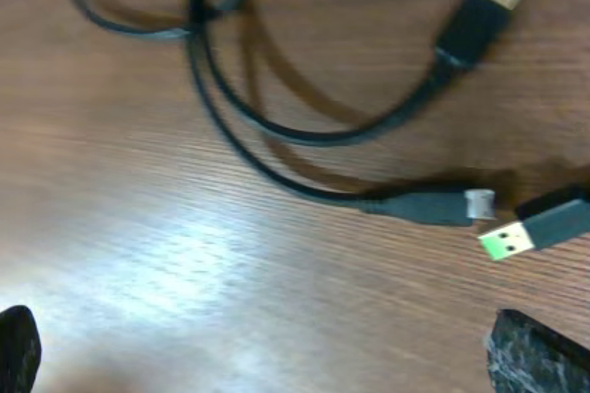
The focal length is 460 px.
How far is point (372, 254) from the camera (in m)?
0.182
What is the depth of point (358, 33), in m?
0.175
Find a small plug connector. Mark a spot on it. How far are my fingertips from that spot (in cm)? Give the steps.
Where the fingertips would meet: at (263, 341), depth ~ 9.5 cm
Small plug connector: at (481, 19), depth ~ 14.3 cm
Forward = object depth - fingertip depth = 14.3 - 9.5 = 4.8 cm
Right of the fingertips ~ 6.8 cm
Down from the fingertips ~ -8.3 cm
Total distance = sqrt(forward**2 + right**2 + down**2) = sqrt(4.8**2 + 6.8**2 + (-8.3)**2) = 11.8 cm
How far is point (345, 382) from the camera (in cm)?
19.7
